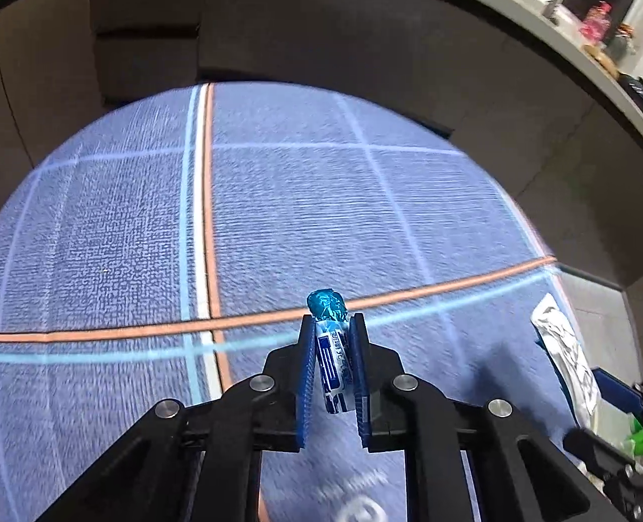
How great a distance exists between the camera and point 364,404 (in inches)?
3.19

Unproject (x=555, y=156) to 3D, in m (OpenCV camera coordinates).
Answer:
(0.669, -0.298, 0.656)

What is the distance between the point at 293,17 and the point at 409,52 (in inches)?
10.10

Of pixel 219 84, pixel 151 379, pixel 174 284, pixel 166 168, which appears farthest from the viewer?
pixel 219 84

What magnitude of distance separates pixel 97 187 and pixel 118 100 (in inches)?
29.97

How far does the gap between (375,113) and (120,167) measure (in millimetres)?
262

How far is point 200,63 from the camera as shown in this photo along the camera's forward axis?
1.916 ft

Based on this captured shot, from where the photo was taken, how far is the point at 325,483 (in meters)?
0.124

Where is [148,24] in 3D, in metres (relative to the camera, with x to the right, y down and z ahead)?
(-0.421, -0.556, 0.479)

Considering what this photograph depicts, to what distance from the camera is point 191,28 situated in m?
0.502

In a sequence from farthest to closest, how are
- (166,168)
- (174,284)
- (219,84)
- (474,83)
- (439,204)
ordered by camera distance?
(474,83) → (219,84) → (439,204) → (166,168) → (174,284)

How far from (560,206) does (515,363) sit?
0.957 metres

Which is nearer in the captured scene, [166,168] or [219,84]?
[166,168]

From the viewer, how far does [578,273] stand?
110.8 centimetres

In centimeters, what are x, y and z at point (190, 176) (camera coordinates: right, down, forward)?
(-9.7, -6.1, 20.5)

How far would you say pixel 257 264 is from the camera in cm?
18.1

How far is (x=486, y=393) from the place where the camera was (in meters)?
0.166

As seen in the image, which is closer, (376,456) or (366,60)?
(376,456)

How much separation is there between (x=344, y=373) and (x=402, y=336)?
78mm

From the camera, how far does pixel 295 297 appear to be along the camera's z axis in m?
0.176

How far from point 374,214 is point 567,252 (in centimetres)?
126.4

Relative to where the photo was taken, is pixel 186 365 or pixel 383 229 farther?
pixel 383 229

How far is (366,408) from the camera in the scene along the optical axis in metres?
0.079
